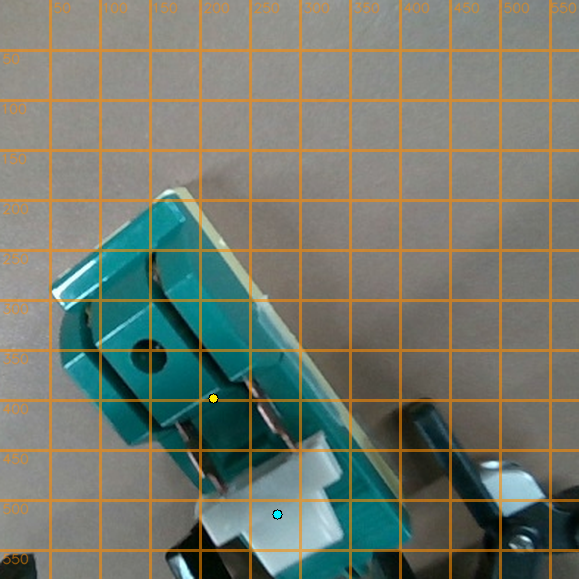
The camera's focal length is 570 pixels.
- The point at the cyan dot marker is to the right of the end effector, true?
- Yes.
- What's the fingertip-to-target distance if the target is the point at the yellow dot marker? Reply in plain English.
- The fingertips are 56mm from the point at the yellow dot marker.
